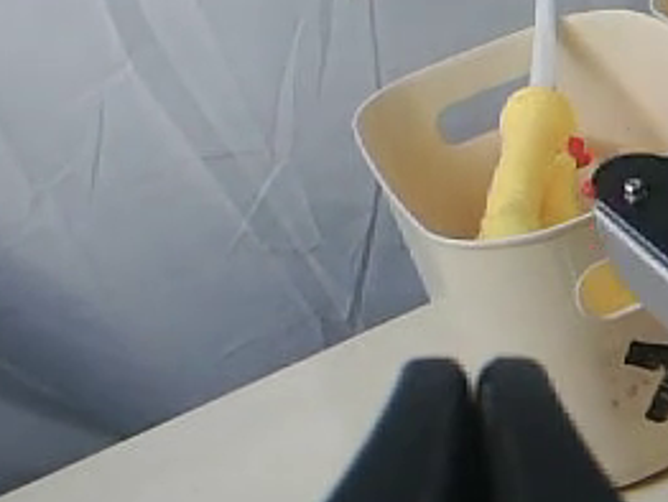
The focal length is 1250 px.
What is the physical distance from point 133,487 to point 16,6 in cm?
31.4

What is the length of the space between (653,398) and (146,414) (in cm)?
54.3

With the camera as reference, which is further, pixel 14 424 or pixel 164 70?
pixel 14 424

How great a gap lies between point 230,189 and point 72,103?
0.401 feet

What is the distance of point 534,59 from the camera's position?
712mm

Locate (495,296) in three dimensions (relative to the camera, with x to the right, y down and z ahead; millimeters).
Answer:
(68, 19, 529)

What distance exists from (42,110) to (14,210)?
0.08 metres

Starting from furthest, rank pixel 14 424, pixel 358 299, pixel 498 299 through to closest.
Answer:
1. pixel 14 424
2. pixel 358 299
3. pixel 498 299

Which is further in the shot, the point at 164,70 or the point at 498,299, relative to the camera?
the point at 164,70

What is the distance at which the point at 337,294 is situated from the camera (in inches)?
37.18

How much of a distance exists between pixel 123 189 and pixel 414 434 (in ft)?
2.64

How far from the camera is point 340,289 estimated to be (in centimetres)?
94.2

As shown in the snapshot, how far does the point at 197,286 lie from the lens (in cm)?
93.1

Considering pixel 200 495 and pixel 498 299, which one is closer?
pixel 498 299

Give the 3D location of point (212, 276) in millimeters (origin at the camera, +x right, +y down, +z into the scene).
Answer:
(-86, 17, 928)

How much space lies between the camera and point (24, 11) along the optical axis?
0.82 meters

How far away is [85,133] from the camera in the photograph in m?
0.86

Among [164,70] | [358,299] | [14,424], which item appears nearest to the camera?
[164,70]

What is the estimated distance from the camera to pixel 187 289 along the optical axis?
932 millimetres

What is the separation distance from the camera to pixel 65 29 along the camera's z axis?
827mm

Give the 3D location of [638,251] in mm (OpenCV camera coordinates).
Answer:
(83, 0, 338)

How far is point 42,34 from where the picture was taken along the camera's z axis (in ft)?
2.71

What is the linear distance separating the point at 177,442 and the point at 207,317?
20.5cm
